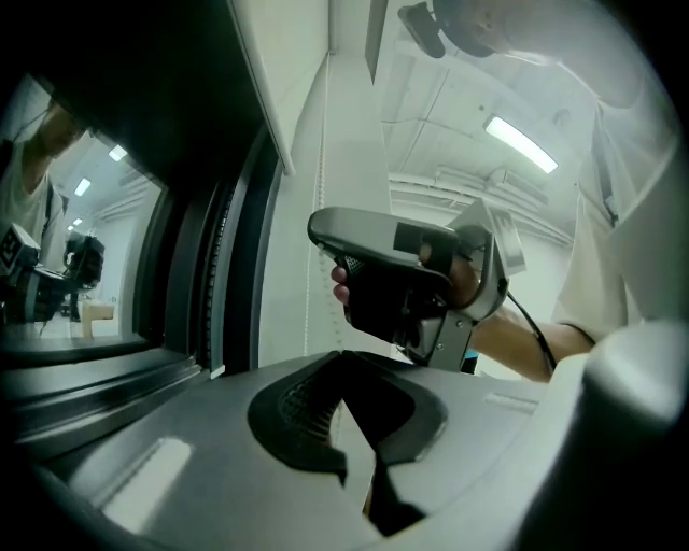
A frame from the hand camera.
camera range to the spot at pixel [266, 352] - 0.249 m.
depth at the spot at pixel [395, 226] - 0.097 m.
the spot at pixel [304, 252] distance to camera - 0.279 m.
